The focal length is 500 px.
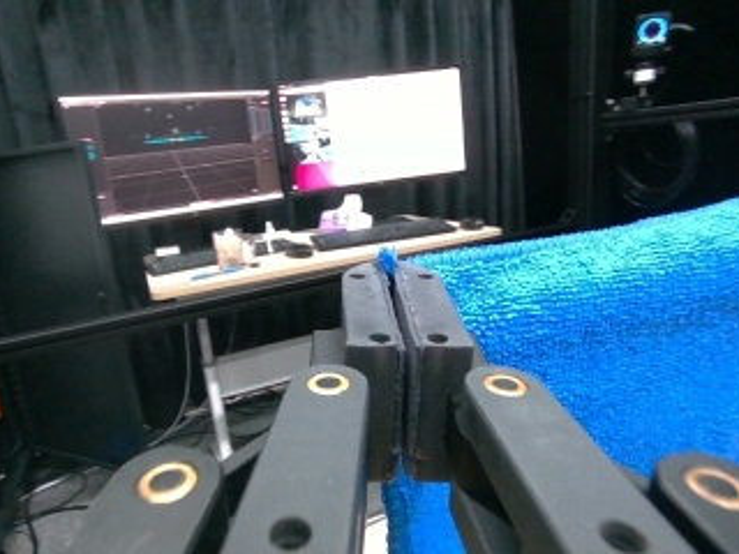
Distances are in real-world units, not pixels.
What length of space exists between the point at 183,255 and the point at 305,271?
0.45 metres

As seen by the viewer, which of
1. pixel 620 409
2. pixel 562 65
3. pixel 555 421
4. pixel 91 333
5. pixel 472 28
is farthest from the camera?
pixel 472 28

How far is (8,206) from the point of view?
4.642ft

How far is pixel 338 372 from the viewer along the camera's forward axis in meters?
0.07

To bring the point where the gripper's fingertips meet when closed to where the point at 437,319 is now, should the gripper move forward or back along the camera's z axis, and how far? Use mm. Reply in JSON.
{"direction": "back", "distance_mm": 25}

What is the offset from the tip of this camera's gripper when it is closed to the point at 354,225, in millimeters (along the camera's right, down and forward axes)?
(-52, -171, 1468)

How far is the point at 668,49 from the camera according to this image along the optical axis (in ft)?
4.18

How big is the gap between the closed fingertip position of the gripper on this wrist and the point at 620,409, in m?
0.09

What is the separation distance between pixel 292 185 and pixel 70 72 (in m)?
0.85

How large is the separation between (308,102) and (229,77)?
46.5 centimetres

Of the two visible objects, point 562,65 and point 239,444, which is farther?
point 239,444

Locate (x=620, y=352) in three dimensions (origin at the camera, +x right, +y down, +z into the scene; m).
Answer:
(0.071, 0.021, 0.147)

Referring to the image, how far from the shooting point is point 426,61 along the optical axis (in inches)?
86.66

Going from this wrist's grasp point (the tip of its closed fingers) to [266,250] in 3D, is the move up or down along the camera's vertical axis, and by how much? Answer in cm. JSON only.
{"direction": "up", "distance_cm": 8.4}

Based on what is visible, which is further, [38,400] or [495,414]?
[38,400]

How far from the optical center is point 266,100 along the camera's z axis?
1572 mm

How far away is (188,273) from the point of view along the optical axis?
4.168ft

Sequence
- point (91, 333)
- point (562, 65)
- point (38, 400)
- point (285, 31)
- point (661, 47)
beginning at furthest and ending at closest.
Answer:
point (285, 31), point (38, 400), point (562, 65), point (661, 47), point (91, 333)

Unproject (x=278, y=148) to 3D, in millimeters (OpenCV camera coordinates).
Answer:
(-297, -415, 1608)

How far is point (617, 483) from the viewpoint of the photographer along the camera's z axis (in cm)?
5.5

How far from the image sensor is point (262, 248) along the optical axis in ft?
4.68

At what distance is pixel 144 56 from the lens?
171.8 cm

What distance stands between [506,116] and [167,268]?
1798 mm

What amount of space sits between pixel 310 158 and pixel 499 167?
1186 millimetres

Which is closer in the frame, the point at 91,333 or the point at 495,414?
the point at 495,414

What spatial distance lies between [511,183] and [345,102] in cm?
118.7

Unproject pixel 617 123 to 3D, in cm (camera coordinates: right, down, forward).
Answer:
(64.6, -40.2, 134.8)
